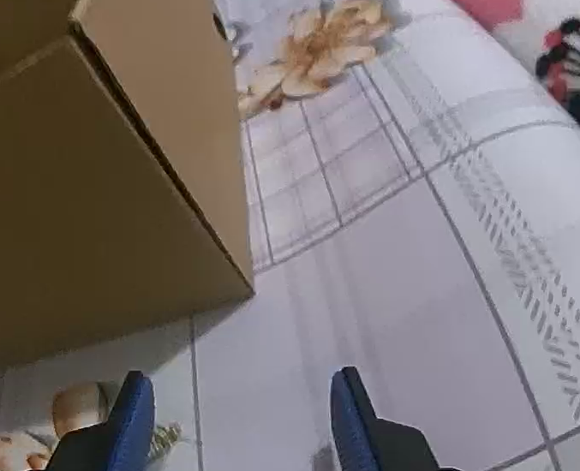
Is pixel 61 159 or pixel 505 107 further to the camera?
pixel 505 107

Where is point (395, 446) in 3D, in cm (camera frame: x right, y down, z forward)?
(2.0, 3.8, 8.9)

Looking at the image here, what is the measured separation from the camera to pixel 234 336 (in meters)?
0.18

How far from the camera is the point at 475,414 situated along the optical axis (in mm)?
122

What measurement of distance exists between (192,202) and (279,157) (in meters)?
0.08

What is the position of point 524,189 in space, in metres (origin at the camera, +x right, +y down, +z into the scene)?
(0.073, -0.015, 0.152)

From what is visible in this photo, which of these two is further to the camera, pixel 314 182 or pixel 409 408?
pixel 314 182

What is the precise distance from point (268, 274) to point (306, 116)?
0.271ft

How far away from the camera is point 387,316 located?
0.15 meters

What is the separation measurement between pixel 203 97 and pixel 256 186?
4.5 centimetres

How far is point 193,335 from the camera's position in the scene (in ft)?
0.61

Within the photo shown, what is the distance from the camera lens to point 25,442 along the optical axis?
17.9 cm

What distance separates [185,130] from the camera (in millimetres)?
165

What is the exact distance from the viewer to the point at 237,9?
1.172ft

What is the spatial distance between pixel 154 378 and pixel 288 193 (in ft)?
0.29

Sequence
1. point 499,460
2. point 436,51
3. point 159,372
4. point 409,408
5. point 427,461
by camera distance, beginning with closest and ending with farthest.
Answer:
point 427,461 → point 499,460 → point 409,408 → point 159,372 → point 436,51

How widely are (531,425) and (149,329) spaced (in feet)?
0.46

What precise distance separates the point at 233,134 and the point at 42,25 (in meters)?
0.18

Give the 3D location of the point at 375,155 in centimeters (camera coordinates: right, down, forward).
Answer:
(3.2, -3.0, 19.6)

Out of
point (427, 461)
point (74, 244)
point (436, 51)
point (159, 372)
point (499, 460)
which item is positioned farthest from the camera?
point (436, 51)

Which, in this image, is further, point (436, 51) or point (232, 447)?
point (436, 51)

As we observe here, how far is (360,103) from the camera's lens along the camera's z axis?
21.8 cm

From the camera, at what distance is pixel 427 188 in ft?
0.56
